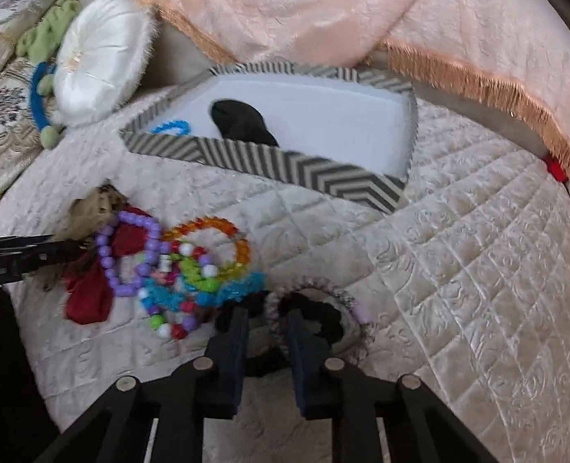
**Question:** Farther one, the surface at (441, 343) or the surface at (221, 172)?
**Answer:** The surface at (221, 172).

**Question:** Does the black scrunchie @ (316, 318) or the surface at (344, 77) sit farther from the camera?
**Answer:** The surface at (344, 77).

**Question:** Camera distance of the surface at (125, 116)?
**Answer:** ~39.2 centimetres.

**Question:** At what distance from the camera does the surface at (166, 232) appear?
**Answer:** ~18.7 centimetres.

